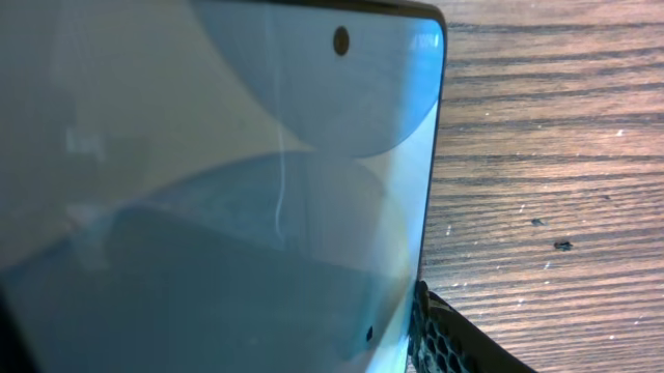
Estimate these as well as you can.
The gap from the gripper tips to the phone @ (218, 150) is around 53mm.
